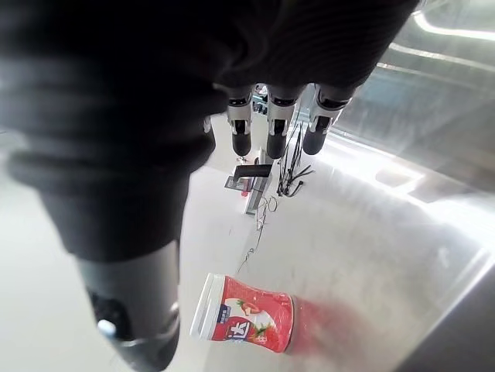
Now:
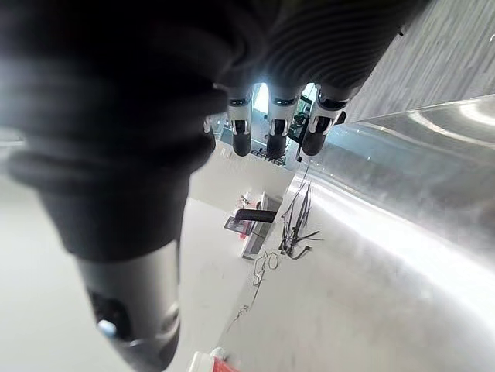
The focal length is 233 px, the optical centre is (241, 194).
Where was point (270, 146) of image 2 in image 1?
on the gripper
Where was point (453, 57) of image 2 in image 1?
out of view
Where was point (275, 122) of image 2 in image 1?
on the gripper
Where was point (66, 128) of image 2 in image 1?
on the gripper
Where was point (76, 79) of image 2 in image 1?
on the gripper
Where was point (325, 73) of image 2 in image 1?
on the gripper
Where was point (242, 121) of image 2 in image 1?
on the gripper
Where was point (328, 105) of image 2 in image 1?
on the gripper
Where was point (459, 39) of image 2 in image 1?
out of view
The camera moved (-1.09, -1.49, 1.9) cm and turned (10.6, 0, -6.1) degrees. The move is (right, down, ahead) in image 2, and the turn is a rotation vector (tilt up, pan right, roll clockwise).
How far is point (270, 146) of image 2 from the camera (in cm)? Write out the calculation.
Same point in image 1: it moves with the camera, so can't triangulate
Depth by eye ≈ 18.9 cm
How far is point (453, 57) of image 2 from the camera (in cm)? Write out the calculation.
Same point in image 1: out of view, so can't triangulate
Depth by eye ≈ 111.2 cm
